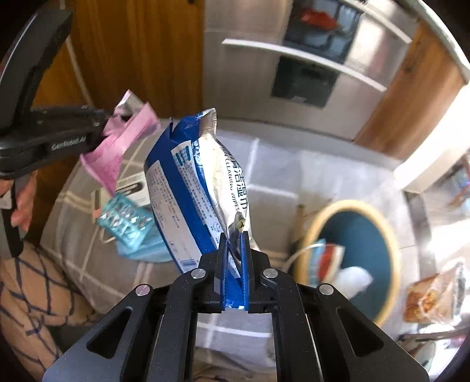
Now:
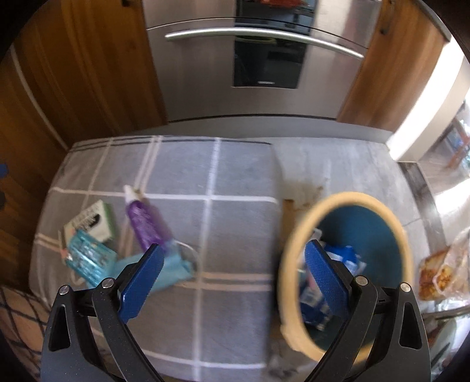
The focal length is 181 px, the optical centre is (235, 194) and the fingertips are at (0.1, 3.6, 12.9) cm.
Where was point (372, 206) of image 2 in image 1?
[373, 219]
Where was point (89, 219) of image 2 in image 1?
[131, 185]
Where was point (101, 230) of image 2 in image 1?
[142, 196]
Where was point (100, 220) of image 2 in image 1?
[141, 188]
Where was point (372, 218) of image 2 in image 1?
[371, 231]
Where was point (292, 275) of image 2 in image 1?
[304, 259]
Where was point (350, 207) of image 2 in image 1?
[354, 215]
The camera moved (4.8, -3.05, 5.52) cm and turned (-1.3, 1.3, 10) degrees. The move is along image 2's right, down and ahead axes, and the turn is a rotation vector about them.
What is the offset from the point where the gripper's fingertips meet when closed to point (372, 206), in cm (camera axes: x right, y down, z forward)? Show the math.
In image 1: (373, 219)
Lens distortion: too large to triangulate
Estimated depth ≈ 23.3 cm
Right of the camera ≈ 22.3 cm
Down from the camera ≈ 1.9 cm
Offset = (right, down, depth) - fingertips = (22.3, 1.9, 23.3) - (0.1, 3.6, 12.9) = (22.2, -1.7, 10.4) cm
Would closing now pinch that exact spot? no
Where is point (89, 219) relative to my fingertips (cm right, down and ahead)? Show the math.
In image 1: (131, 185)
Lens distortion: too large to triangulate
Estimated depth ≈ 22.7 cm
Right of the camera ≈ -24.2 cm
Down from the camera ≈ 4.1 cm
Offset = (right, down, depth) - fingertips = (-24.2, 4.1, 22.7) - (0.1, 3.6, 12.9) = (-24.3, 0.5, 9.8) cm
Would closing now pinch that exact spot? no
